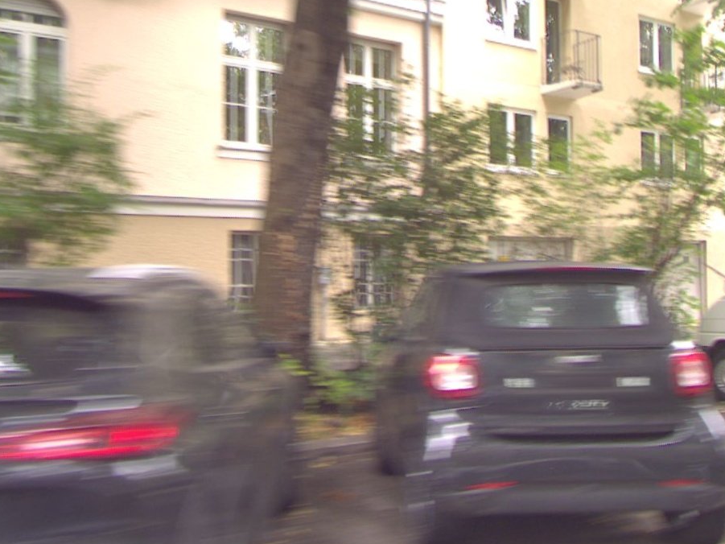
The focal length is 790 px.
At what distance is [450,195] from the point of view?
30.9ft

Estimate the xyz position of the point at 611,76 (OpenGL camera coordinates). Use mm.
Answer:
(6179, 4729, -20389)

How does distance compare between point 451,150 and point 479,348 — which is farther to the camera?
point 451,150

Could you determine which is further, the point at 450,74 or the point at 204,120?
the point at 450,74

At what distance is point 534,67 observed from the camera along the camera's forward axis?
18606mm

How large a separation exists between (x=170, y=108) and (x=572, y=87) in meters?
10.1

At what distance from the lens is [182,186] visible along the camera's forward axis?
13322 mm

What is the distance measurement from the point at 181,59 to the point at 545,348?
34.9ft

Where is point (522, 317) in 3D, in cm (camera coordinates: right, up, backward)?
(89, -24, -459)

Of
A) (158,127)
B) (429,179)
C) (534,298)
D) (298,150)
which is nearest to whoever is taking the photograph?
(534,298)

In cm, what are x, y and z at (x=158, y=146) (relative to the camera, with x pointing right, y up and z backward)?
(-347, 205, -1305)

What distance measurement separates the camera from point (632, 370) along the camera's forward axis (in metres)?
4.30

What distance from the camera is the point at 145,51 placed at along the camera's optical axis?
1287 centimetres

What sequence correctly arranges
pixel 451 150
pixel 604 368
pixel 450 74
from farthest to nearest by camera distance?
pixel 450 74
pixel 451 150
pixel 604 368

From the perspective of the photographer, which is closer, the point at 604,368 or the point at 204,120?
the point at 604,368

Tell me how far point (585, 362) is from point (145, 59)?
10578 mm

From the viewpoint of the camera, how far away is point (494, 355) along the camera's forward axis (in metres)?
4.25

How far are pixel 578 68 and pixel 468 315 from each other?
16443 millimetres

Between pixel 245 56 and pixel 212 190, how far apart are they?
2.57m

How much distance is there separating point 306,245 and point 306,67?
5.43 feet

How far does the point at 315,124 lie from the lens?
7612mm

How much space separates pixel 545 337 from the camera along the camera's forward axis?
4.29m

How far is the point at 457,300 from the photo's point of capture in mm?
4425
